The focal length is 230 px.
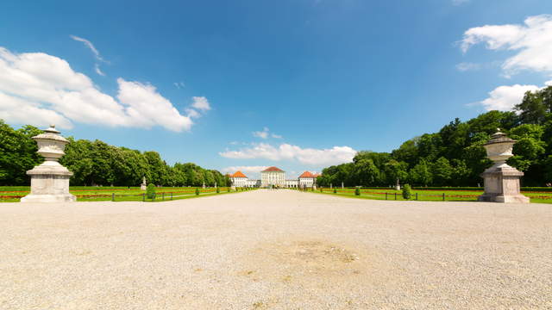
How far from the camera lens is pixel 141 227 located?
8.34m

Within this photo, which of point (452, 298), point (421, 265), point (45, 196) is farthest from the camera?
point (45, 196)

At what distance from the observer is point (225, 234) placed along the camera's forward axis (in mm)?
7367

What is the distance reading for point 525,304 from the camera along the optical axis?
3.11 m

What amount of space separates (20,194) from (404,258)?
35064 millimetres

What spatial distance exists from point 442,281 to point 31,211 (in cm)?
1812

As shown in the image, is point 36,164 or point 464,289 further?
point 36,164

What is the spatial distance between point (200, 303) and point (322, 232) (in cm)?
520

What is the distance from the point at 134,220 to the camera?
32.1 ft

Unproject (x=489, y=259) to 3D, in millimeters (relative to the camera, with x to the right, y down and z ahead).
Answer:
(4509, 2214, 4926)

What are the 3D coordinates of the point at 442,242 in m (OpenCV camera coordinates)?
(4.54, 2.38, 6.34)

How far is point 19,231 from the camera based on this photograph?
24.9 feet

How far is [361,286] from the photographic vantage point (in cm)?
366

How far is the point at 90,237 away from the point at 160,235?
1.96 meters

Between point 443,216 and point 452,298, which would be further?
point 443,216

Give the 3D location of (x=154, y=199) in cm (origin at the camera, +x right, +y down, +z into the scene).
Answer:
(-1195, 438, 2300)

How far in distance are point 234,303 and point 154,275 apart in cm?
189

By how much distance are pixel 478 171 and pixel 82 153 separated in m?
78.4

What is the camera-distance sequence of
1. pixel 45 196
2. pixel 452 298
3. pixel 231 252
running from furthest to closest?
pixel 45 196, pixel 231 252, pixel 452 298

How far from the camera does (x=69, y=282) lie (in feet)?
12.4

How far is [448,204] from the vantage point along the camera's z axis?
17.5 metres

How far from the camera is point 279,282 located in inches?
151

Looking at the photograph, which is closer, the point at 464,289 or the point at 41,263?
the point at 464,289
